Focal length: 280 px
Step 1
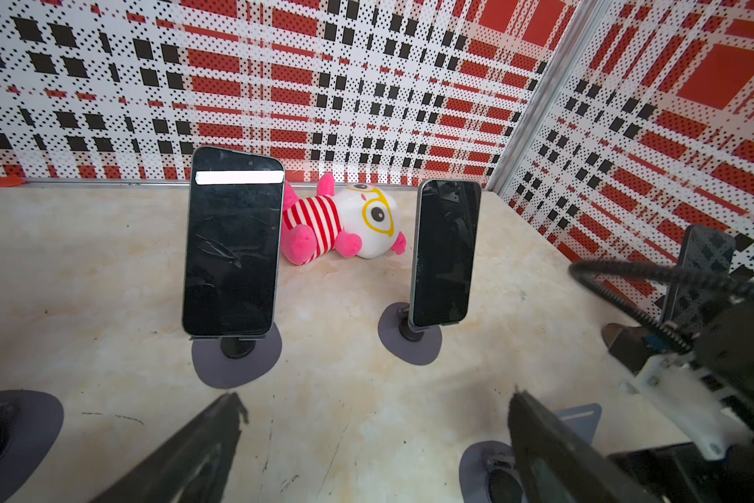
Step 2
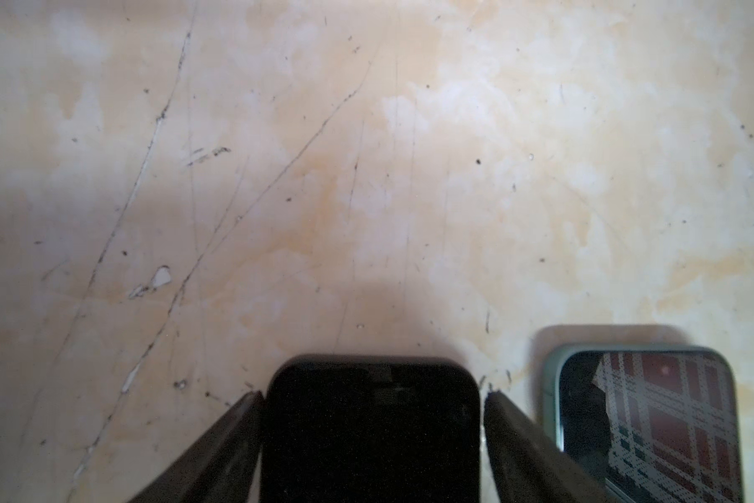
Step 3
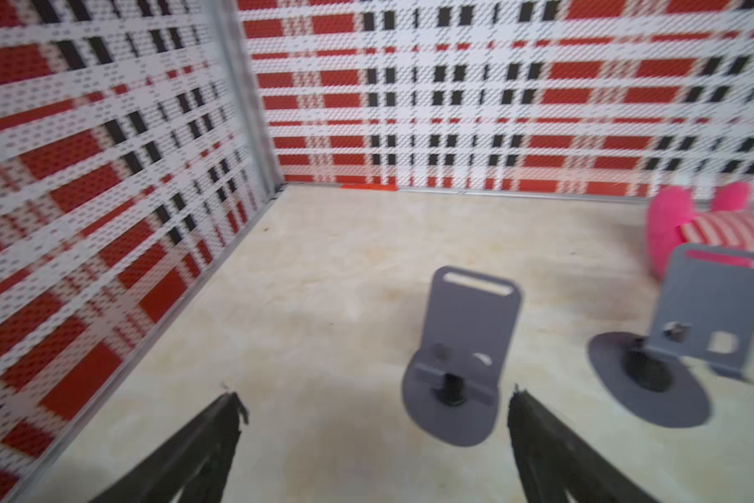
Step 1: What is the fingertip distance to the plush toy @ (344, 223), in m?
0.314
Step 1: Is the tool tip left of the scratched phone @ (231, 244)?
no
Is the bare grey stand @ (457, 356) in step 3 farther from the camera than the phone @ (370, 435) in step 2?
yes
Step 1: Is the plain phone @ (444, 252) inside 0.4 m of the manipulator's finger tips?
yes
